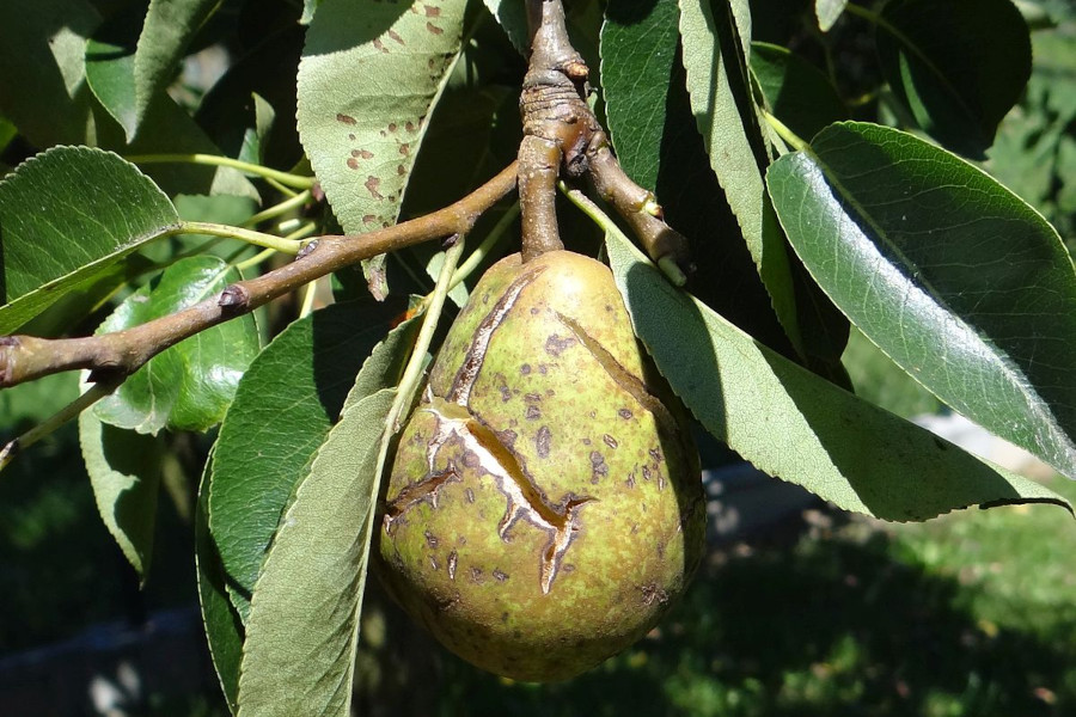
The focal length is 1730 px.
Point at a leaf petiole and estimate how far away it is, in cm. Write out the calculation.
Position in the image: (227, 163)
Opposite edges: (124, 158), (316, 179)
Span in pixels = sqrt((316 - 124)^2 + (179 - 158)^2) = 193 px
Actual span ≈ 4.2 cm
Depth = focal length * actual span / span in pixels = 1730 * 4.2 / 193 = 37.6 cm
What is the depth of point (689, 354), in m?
0.317
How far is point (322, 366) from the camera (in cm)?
34.9
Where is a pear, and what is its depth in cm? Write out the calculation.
Position in the image: (542, 480)
Opposite edges: (531, 678), (556, 251)
Span in pixels = sqrt((556 - 531)^2 + (678 - 251)^2) = 428 px
Actual span ≈ 7.7 cm
Depth = focal length * actual span / span in pixels = 1730 * 7.7 / 428 = 31.1 cm
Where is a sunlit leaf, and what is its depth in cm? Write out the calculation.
Position in the image: (288, 424)
Opposite edges: (221, 558), (355, 302)
Span in pixels = sqrt((355 - 221)^2 + (558 - 302)^2) = 289 px
Actual span ≈ 5.7 cm
Depth = focal length * actual span / span in pixels = 1730 * 5.7 / 289 = 34.1 cm
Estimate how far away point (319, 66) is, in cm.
33.8
